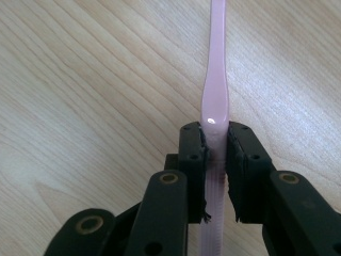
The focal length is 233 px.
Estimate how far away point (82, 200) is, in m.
0.156
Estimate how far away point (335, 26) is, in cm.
14.1
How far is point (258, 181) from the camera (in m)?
0.077
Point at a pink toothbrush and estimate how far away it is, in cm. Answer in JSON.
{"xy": [215, 100], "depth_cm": 9.9}
